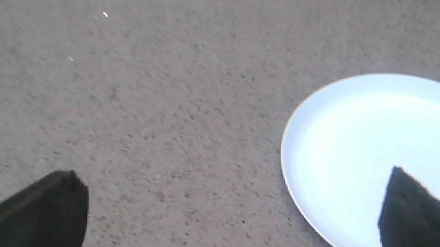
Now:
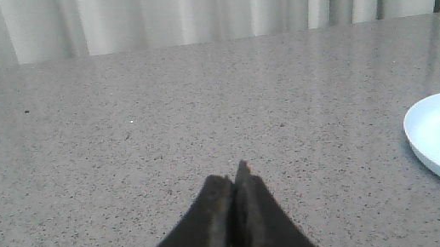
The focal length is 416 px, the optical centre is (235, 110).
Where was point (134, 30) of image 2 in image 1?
out of view
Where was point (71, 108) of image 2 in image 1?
[44, 37]
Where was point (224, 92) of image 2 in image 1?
[237, 33]
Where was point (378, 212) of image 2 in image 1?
out of view
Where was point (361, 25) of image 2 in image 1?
out of view
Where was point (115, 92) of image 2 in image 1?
[100, 16]
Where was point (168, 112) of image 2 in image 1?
[166, 60]
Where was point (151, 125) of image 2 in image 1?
[143, 80]
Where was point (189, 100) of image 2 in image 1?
[192, 41]
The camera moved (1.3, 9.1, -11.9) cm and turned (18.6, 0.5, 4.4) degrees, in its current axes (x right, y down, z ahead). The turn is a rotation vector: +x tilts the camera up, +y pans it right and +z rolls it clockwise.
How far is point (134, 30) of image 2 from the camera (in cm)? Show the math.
Match in image 1: out of view, so can't triangulate
Depth by eye: about 76.6 cm
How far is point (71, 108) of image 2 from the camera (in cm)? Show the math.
Match in image 1: (44, 37)
Lens distortion: small
With the camera's turn undone = (44, 37) rotated by (-18.6, -0.5, -4.4) degrees = (39, 188)
Parallax in y = 188 - 108 = 80 px
Pixels from centre = 188 - 110 = 78 px
Depth = (focal length * move down - pixels from centre * move ahead) / parallax = (416 * 9.1 - 78 * (-11.9)) / 80 = (3785.6 - (-928.2)) / 80 = 4713.8 / 80 = 58.9 cm
